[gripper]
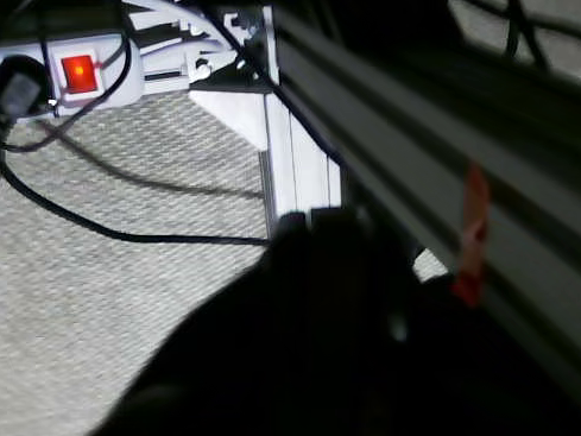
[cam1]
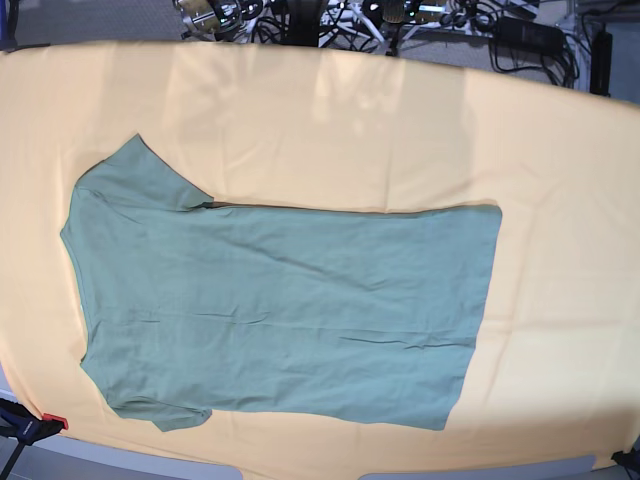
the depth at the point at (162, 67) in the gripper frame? approximately 50.8 centimeters
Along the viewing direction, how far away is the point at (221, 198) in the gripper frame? approximately 64.5 centimeters
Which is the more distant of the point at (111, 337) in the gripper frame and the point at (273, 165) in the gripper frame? the point at (111, 337) in the gripper frame
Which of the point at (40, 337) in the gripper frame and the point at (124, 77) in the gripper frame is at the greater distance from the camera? the point at (40, 337) in the gripper frame
